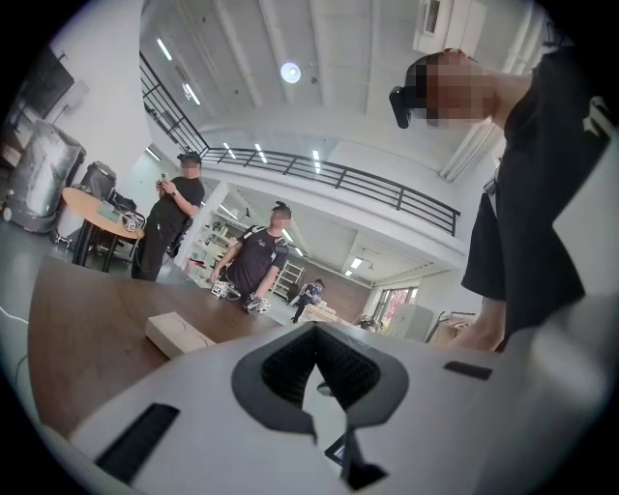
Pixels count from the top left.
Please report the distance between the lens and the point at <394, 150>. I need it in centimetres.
Estimated at 312.1 centimetres.

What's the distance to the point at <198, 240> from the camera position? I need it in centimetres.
The point at <198, 240> sits about 278.4 centimetres away.

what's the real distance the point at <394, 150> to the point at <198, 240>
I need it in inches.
Best guess: 207.7 inches.

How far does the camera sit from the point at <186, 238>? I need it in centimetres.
Approximately 267.0 centimetres.

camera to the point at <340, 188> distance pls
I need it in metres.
It's roughly 2.799 metres from the lens.

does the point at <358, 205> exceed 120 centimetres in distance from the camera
Yes

